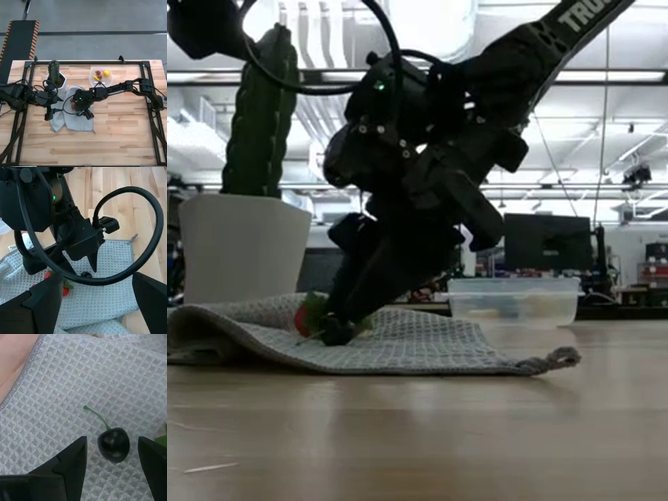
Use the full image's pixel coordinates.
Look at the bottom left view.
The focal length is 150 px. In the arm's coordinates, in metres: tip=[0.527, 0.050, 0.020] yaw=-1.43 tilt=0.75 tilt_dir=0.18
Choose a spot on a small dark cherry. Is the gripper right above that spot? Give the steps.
Small dark cherry: pixel (113, 444)
Spot straight below the gripper: (116, 442)
Error right in the picture ≈ -0.002 m
Error up in the picture ≈ -0.001 m
Picture right, in the arm's axes = (cos(yaw), sin(yaw)) = (cos(-1.43), sin(-1.43)) = (0.140, -0.990)
Picture up, in the arm's axes = (-sin(yaw), cos(yaw)) = (0.990, 0.140)
Move = error right * picture right + error up * picture up = -0.002 * (0.140, -0.990) + (-0.001) * (0.990, 0.140) = (-0.001, 0.002) m
New position = tip + move = (0.527, 0.050) + (-0.001, 0.002) = (0.526, 0.052) m
Distance to move = sqrt((-0.001)^2 + 0.002^2) = 0.002 m
Lined up (within 0.02 m)? 0.002 < 0.02, so yes
